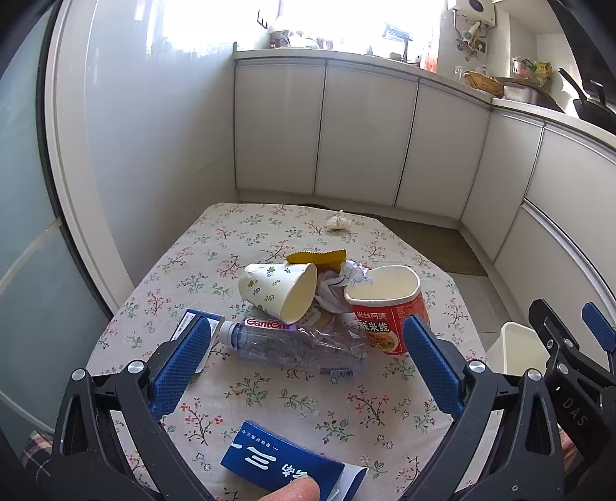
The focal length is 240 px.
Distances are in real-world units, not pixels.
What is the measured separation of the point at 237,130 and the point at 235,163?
169 millimetres

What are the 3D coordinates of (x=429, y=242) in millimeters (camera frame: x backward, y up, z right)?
(-1031, 44, 583)

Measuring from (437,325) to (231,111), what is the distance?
3.567 feet

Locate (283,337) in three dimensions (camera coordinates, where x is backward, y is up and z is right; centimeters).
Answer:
(-25.3, -9.5, -2.7)

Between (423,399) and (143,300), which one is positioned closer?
(423,399)

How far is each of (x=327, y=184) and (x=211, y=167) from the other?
53.6 centimetres

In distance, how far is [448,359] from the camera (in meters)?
0.070

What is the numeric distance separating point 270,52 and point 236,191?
711 mm

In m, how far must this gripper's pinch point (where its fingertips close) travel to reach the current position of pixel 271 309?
0.136

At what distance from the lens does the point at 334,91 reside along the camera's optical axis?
827 millimetres

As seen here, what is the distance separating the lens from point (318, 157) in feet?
3.340

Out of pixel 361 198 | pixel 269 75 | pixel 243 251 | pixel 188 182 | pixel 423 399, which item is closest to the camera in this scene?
pixel 423 399

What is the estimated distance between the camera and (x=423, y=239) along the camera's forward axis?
1053 millimetres

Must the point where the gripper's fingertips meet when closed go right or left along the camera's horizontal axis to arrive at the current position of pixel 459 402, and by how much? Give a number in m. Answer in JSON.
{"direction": "right", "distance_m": 0.050}

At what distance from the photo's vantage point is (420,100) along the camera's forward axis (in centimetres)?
78.8

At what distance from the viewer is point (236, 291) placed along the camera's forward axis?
0.375m

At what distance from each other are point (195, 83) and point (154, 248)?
54.9 centimetres

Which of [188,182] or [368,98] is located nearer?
[188,182]

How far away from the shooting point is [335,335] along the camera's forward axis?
26.2 centimetres

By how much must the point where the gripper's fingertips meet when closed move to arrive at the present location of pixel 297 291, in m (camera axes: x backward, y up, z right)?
(-0.137, -0.010, -0.012)

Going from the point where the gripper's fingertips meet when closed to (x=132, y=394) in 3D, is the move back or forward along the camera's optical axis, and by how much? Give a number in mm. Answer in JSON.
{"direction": "back", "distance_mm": 82}

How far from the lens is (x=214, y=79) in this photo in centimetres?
67.5

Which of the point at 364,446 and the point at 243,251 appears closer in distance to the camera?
the point at 364,446

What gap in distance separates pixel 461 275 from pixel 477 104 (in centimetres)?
80.7

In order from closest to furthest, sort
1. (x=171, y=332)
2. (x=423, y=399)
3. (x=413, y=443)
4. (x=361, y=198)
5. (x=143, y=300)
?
(x=413, y=443), (x=423, y=399), (x=171, y=332), (x=143, y=300), (x=361, y=198)

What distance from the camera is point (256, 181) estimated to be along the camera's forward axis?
3.691ft

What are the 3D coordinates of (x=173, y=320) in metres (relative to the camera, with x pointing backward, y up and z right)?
(-0.311, -0.104, -0.206)
